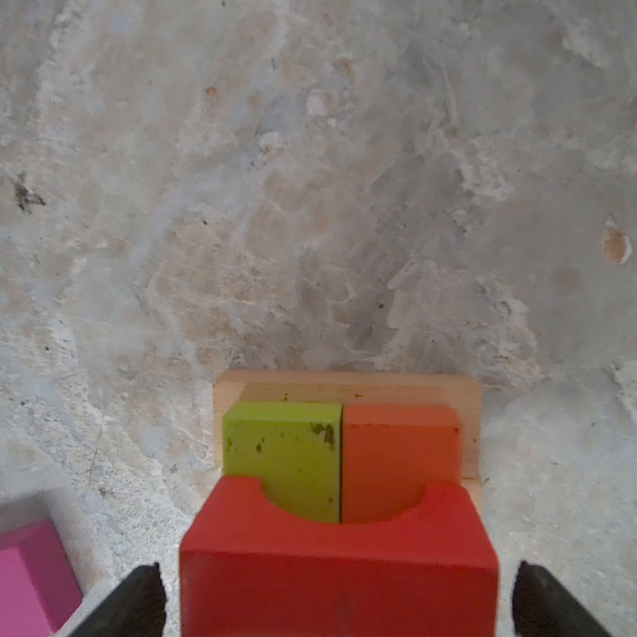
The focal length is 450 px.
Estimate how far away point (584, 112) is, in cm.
12.5
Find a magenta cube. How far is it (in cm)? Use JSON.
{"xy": [11, 587], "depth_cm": 14.0}
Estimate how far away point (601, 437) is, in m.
0.14
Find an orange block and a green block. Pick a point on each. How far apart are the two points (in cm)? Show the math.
Orange block: at (401, 458), depth ≈ 11.1 cm
Green block: at (283, 458), depth ≈ 11.3 cm
Difference in the image plane ≈ 2.9 cm
Depth difference = 11.3 − 11.1 = 0.2 cm
Total distance = √(difference in the image plane² + depth difference²) = √(2.9² + 0.2²) = 2.9 cm
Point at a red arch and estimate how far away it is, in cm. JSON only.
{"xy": [336, 597], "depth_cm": 8.4}
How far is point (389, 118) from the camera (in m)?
0.13
